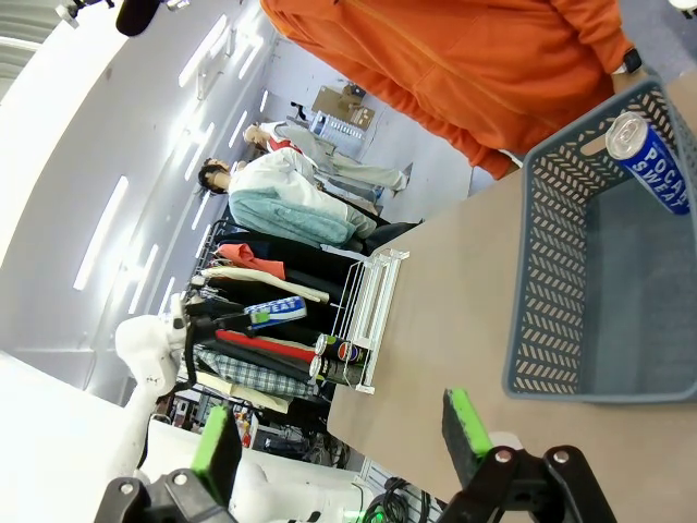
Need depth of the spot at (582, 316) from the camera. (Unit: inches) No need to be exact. 17
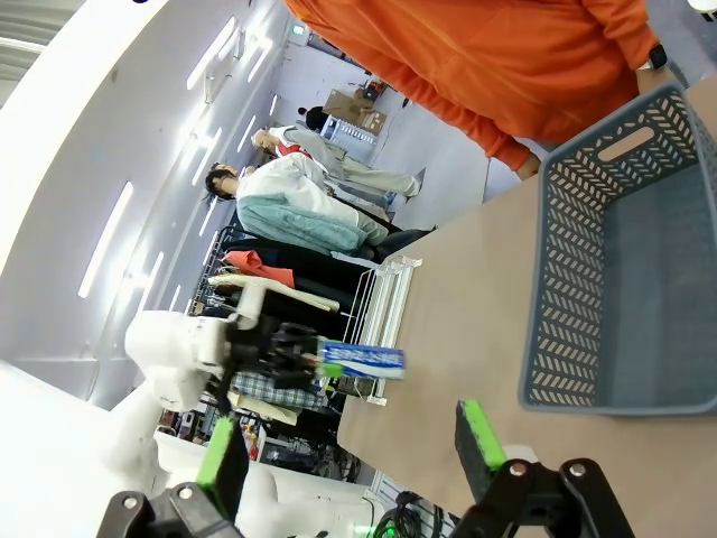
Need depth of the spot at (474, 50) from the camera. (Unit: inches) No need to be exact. 20
